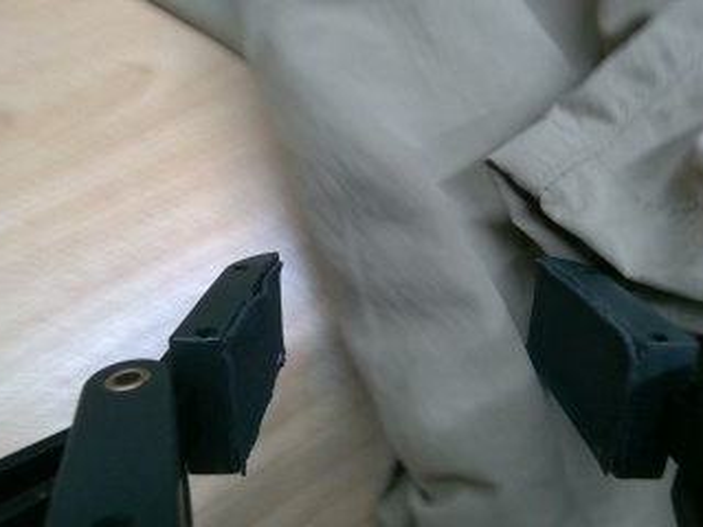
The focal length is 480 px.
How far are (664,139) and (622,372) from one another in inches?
2.38

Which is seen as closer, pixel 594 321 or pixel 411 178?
pixel 594 321

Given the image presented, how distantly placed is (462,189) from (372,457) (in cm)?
7.1

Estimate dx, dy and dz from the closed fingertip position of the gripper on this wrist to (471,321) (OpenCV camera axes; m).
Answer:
(0.012, 0.004, -0.019)

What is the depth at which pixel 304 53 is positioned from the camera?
12.2cm

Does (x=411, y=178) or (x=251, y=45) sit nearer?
(x=411, y=178)

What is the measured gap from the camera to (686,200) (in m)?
0.097

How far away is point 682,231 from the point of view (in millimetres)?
95

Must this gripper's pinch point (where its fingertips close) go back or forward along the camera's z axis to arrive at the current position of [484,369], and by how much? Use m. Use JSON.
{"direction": "back", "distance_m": 0.022}

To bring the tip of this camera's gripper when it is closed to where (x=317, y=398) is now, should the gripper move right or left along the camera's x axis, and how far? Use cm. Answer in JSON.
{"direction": "left", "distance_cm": 2.0}

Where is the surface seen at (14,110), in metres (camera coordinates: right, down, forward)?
(-0.102, -0.046, 0.145)

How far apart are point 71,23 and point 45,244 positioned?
8.4 centimetres

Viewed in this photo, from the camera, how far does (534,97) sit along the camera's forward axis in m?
0.135

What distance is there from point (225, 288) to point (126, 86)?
0.335 feet

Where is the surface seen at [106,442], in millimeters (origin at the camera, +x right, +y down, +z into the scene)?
(-28, 20, 54)

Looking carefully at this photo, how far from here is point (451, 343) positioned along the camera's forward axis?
0.093 meters

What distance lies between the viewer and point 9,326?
119 millimetres

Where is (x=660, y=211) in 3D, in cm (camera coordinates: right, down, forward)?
(6.5, -1.1, 9.9)

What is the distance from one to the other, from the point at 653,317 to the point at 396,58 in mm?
94

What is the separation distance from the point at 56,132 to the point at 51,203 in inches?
0.97

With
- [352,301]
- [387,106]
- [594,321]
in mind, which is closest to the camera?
[594,321]

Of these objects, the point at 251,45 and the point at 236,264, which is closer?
the point at 236,264

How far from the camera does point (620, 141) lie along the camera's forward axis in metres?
0.103

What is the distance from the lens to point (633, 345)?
0.066 m

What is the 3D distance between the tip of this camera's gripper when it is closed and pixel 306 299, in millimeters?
27

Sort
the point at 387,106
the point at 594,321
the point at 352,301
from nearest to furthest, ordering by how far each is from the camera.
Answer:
the point at 594,321
the point at 352,301
the point at 387,106

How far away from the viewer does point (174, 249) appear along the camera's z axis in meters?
0.130
